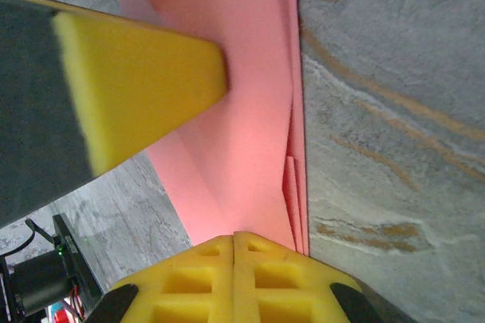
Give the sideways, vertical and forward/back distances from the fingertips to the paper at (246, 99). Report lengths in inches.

To get to the paper at (246, 99): 0.1 in right, 1.8 in up and 0.3 in forward.

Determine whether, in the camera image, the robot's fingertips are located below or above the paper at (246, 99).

In the camera image, the robot's fingertips are below the paper at (246, 99).

